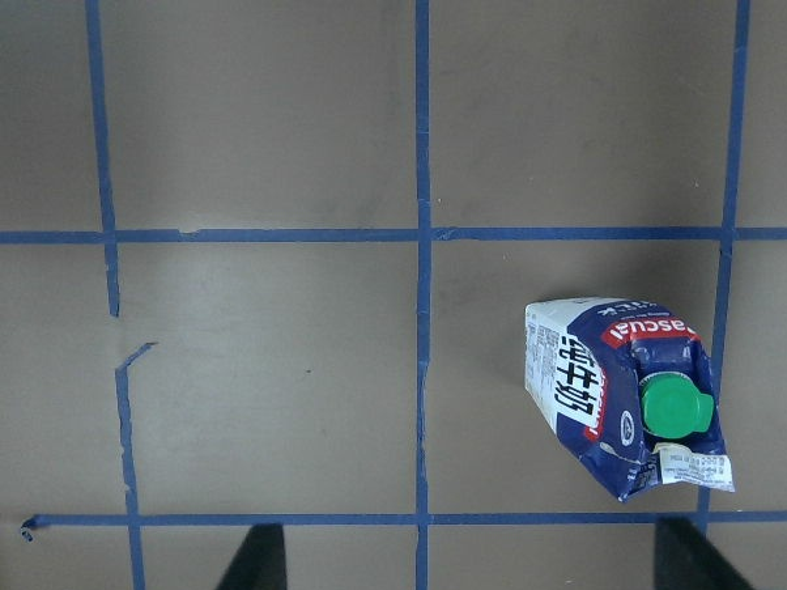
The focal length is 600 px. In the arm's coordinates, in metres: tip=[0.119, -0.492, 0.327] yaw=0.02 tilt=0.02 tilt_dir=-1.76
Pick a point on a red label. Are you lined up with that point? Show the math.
Red label: pixel (620, 332)
Going straight down, the gripper lands at: (438, 340)
Offset right in the picture ~ 0.094 m
Offset up in the picture ~ 0.028 m
Picture right, in the arm's axes = (cos(yaw), sin(yaw)) = (cos(0.02), sin(0.02)) = (1.000, 0.020)
Picture up, in the arm's axes = (-sin(yaw), cos(yaw)) = (-0.020, 1.000)
Move = offset right * picture right + offset up * picture up = 0.094 * (1.000, 0.020) + 0.028 * (-0.020, 1.000) = (0.093, 0.030) m
Target = tip + move = (0.119, -0.492) + (0.093, 0.030) = (0.212, -0.462) m
Length of the move = sqrt(0.093**2 + 0.030**2) = 0.098 m
Lined up (within 0.02 m)? 0.098 >= 0.02, so no
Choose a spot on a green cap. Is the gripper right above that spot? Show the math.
Green cap: pixel (677, 411)
Going straight down, the gripper lands at: (438, 340)
Offset right in the picture ~ 0.115 m
Offset up in the picture ~ -0.008 m
Picture right, in the arm's axes = (cos(yaw), sin(yaw)) = (cos(0.02), sin(0.02)) = (1.000, 0.020)
Picture up, in the arm's axes = (-sin(yaw), cos(yaw)) = (-0.020, 1.000)
Move = offset right * picture right + offset up * picture up = 0.115 * (1.000, 0.020) + (-0.008) * (-0.020, 1.000) = (0.115, -0.006) m
Target = tip + move = (0.119, -0.492) + (0.115, -0.006) = (0.234, -0.498) m
Length of the move = sqrt(0.115**2 + (-0.006)**2) = 0.115 m
Lined up (within 0.02 m)? 0.115 >= 0.02, so no
